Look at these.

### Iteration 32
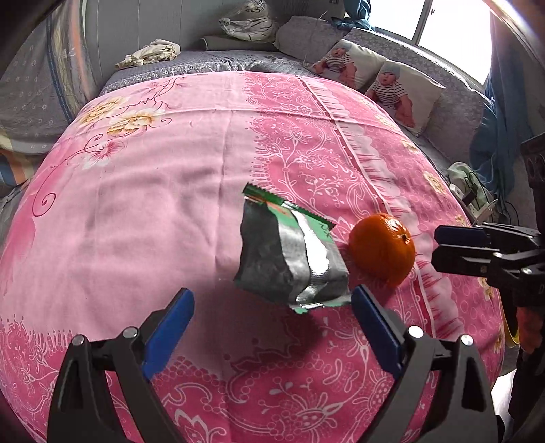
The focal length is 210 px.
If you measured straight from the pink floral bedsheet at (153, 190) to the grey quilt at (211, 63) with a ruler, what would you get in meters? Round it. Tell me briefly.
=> approx 1.27 meters

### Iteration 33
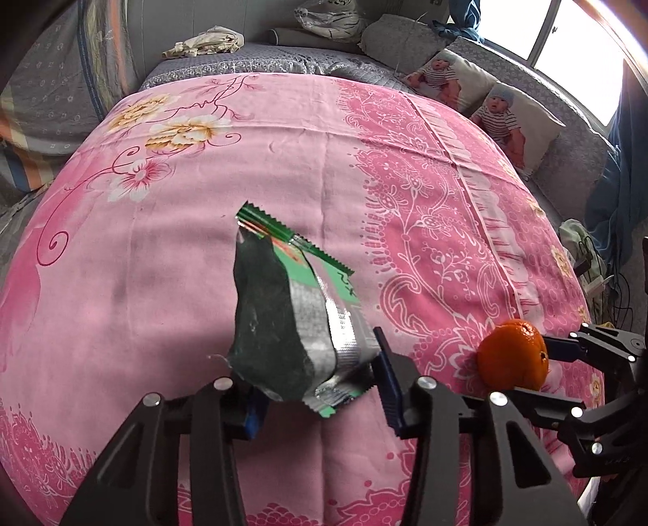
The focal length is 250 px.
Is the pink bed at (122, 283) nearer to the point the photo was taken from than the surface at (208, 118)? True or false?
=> True
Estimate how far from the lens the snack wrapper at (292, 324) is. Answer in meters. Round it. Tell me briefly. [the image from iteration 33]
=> Roughly 0.07 meters.
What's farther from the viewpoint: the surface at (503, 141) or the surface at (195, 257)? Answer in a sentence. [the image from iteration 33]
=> That would be the surface at (503, 141).
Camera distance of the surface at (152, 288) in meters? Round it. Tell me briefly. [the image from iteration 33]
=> Somewhere near 0.12 meters.
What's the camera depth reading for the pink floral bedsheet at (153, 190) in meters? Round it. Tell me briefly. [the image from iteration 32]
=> Depth: 0.17 meters.
